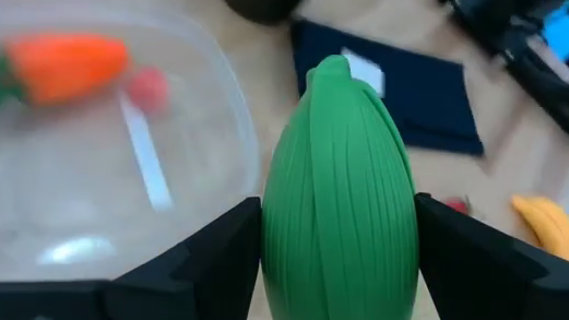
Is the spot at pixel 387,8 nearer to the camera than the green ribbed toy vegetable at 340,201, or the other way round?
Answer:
The green ribbed toy vegetable at 340,201
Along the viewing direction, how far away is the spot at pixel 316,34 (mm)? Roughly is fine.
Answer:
About 342 mm
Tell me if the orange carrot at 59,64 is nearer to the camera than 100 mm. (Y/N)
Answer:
N
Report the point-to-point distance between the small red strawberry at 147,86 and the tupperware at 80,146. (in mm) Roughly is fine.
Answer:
About 57 mm
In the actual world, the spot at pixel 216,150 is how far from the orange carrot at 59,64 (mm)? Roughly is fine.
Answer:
About 111 mm
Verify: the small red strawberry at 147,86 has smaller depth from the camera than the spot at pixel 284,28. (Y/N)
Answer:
Y
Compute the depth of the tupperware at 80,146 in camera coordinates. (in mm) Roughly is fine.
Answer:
About 230 mm
